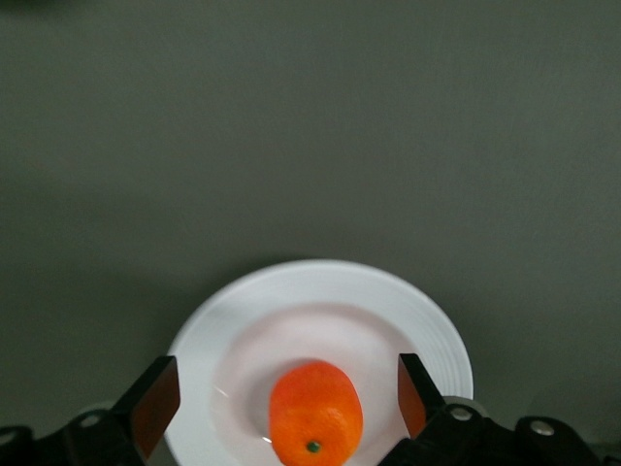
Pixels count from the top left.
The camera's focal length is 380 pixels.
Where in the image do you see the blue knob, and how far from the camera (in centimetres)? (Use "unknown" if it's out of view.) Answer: unknown
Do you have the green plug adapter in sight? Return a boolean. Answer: false
